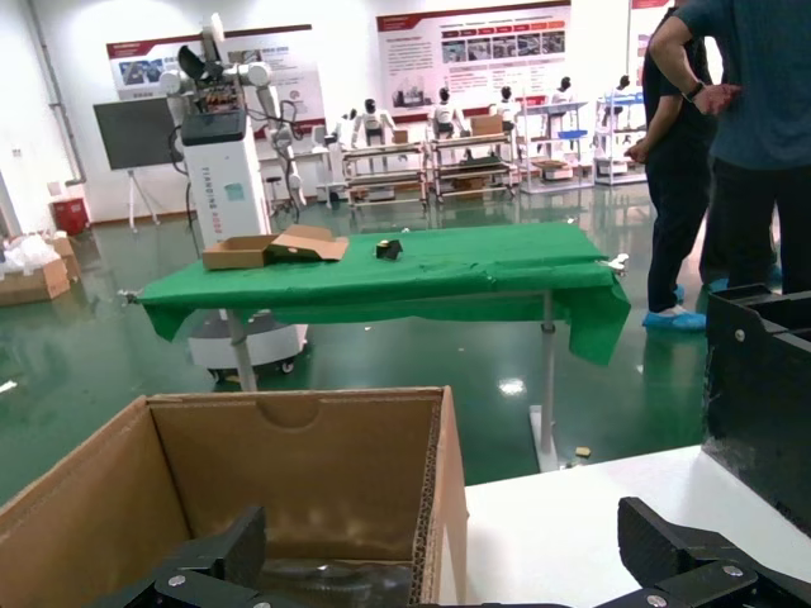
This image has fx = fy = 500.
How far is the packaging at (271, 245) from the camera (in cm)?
151.0
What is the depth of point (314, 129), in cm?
604.9
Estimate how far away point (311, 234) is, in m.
1.584
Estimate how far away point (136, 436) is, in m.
0.360
